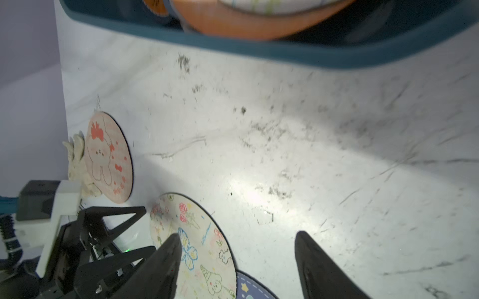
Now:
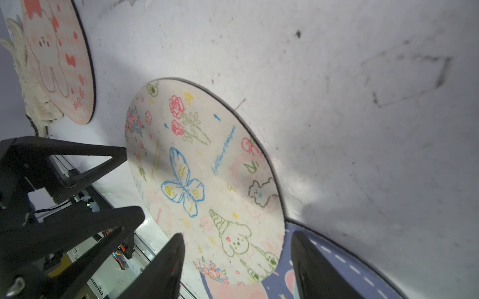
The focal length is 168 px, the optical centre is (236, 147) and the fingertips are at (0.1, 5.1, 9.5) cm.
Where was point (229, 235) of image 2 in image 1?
[211, 281]
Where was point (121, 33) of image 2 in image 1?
[154, 167]
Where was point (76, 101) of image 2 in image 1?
[117, 189]
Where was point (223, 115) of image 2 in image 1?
[205, 217]
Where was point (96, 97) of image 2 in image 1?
[132, 190]
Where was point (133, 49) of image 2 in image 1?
[161, 175]
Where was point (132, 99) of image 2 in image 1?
[157, 198]
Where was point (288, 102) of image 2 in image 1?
[231, 216]
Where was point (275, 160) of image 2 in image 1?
[229, 240]
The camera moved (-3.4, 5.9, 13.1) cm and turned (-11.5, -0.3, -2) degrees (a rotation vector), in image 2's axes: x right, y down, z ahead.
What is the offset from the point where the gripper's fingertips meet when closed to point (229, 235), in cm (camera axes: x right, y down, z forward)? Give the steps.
Same point in image 1: (211, 281)
Lens distortion: small
Without the rotation = (211, 281) rotated by (11.5, 0.3, 2) degrees = (211, 232)
Disparity in x = 211 - 229 = -18 px
Pixels from centre = 211 - 236 = -25 px
Depth = (focal length * move right - pixels from centre * move ahead) / disparity = (168 * (-3.4) - (-25) * 13.1) / (-18) = (-571.2 - (-327.5)) / (-18) = -243.7 / (-18) = 13.5 cm
Right of the camera ≈ -0.5 cm
Down from the camera ≈ 6.7 cm
From the fingertips = (right, down, depth) - fingertips = (-0.5, 6.7, 13.5) - (0.1, 5.1, 9.5) = (-0.6, 1.6, 4.0) cm
Between the fingers? no
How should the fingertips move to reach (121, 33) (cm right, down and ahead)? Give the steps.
Same point in image 1: (154, 167)
Lens distortion: small, but non-square pixels can throw off triangulation
Depth by eye ≈ 13.8 cm
Right of the camera ≈ -9.5 cm
Down from the camera ≈ -8.7 cm
From the fingertips = (right, down, depth) - fingertips = (-9.5, -8.7, 13.8) - (0.1, 5.1, 9.5) = (-9.6, -13.8, 4.3) cm
Between the fingers? no
